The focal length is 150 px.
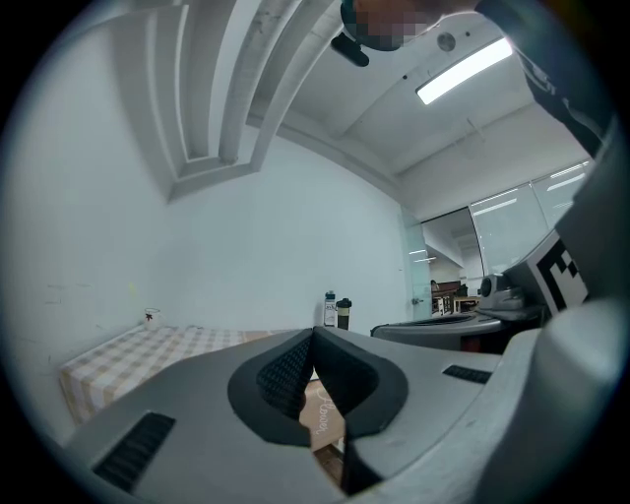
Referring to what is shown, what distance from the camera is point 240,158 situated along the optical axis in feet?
3.15

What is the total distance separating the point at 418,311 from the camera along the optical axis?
6.116 ft

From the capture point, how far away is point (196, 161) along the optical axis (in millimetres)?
780

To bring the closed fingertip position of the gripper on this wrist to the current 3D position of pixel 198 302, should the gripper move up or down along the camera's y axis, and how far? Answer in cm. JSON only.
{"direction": "down", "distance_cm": 22.8}

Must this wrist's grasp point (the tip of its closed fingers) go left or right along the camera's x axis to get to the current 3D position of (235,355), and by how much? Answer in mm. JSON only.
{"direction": "left", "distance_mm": 47}

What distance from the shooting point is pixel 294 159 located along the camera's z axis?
4.060ft

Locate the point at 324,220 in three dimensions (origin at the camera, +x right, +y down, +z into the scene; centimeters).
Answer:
(8.6, -27.1, 126.5)

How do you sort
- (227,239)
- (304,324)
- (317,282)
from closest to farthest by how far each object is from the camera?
(227,239)
(304,324)
(317,282)

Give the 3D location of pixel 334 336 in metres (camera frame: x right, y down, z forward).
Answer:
(0.013, 0.056, 0.089)

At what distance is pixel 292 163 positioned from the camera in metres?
1.22

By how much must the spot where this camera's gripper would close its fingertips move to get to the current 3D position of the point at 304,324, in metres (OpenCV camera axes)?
(-0.075, 0.456, 0.860)

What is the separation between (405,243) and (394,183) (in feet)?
4.44

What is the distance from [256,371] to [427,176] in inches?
133.42

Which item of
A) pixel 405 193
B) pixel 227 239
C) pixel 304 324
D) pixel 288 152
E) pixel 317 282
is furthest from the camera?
pixel 405 193

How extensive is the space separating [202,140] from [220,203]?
0.46 m

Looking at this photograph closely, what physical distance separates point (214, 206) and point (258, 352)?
1.02m

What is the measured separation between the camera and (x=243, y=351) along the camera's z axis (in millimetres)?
64

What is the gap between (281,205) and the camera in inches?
42.04

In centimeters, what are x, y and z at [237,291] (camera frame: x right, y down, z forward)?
(-44.7, 23.8, 79.5)

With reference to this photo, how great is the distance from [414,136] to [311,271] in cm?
287.6

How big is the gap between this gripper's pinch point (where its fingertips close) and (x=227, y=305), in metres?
0.85

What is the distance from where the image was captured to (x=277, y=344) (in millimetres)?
78

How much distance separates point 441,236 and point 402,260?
2.10 m

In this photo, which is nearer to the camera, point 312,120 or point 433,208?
point 312,120

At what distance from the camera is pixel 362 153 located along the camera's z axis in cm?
219.9

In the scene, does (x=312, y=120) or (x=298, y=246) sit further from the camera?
(x=312, y=120)

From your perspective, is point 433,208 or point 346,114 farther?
point 433,208
